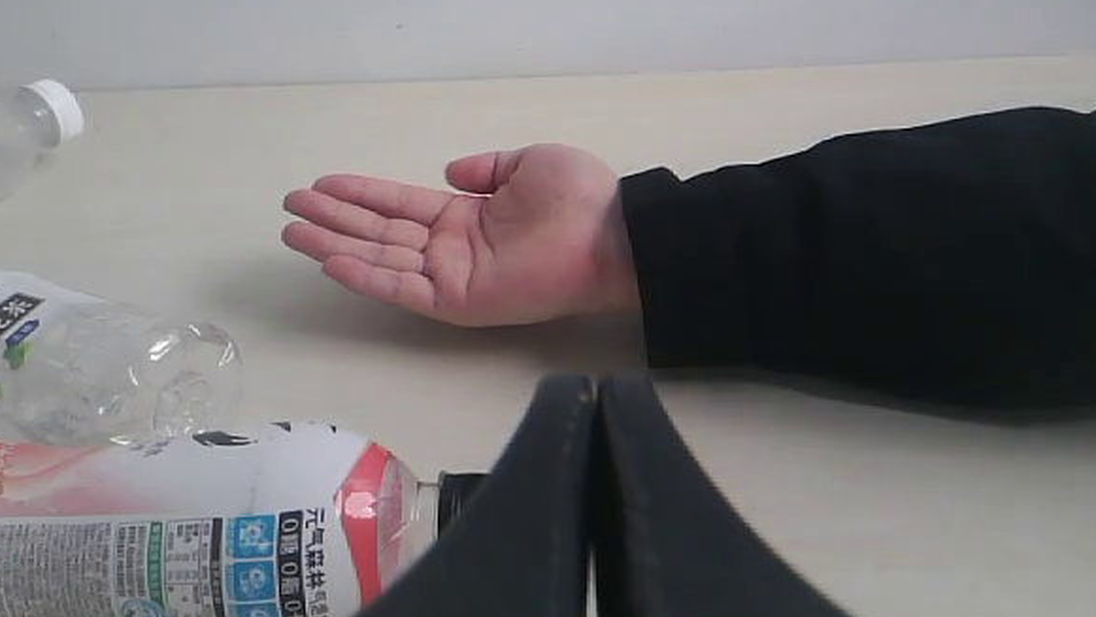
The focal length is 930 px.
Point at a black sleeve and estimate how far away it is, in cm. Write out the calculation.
Pixel: (989, 261)
Endpoints: (907, 131), (939, 401)
Size in pixels = √((939 - 907)² + (401 - 131)²) = 272 px
Real size ≈ 10.8 cm
Depth = focal length · real size / size in pixels = 930 · 10.8 / 272 = 36.9 cm
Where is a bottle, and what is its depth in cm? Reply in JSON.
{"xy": [246, 538], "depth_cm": 24.7}
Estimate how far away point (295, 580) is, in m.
0.245
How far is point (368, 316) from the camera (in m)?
0.457
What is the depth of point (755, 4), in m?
0.680
